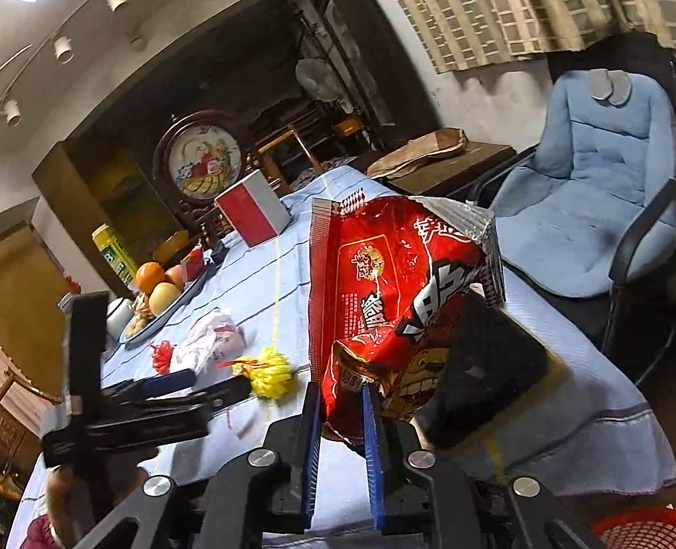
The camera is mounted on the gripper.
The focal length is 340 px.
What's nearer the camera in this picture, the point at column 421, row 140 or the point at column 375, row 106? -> the point at column 421, row 140
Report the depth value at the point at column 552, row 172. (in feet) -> approx. 2.7 ft
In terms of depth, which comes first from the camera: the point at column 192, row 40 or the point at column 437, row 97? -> the point at column 437, row 97
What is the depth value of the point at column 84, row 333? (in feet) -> approx. 0.6 ft
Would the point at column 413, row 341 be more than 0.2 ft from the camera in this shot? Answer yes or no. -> yes
